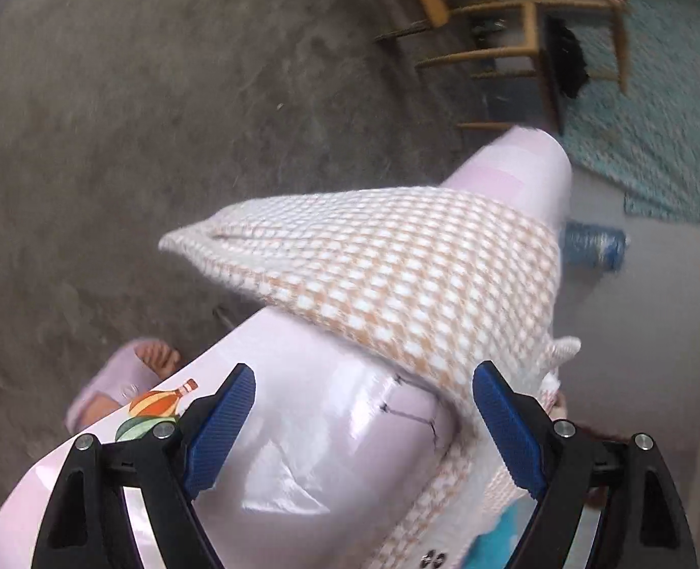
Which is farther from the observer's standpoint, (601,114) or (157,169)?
(601,114)

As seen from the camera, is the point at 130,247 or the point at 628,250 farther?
the point at 628,250

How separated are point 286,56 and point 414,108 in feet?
1.47

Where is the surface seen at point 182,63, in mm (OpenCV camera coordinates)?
(-279, -360, 361)

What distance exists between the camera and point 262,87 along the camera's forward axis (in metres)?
0.48

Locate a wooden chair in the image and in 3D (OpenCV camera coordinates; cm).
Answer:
(516, 53), at (45.2, -64.9, 60.0)

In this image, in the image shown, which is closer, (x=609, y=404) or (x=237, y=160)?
(x=237, y=160)

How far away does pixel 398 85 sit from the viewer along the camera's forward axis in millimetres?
735

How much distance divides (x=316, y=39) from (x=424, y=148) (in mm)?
474

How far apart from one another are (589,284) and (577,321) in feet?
1.16

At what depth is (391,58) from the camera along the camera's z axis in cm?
69.0

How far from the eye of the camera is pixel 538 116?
1.14m

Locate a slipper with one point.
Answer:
(129, 373)

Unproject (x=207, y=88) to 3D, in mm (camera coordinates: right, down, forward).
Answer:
(-243, -327, 408)

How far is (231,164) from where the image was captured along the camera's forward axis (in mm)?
481

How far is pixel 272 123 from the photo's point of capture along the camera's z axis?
20.38 inches

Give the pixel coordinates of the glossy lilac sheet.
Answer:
(312, 445)

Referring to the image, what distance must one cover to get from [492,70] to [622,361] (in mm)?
2222

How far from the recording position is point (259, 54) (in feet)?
1.48

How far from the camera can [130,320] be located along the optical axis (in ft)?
1.33
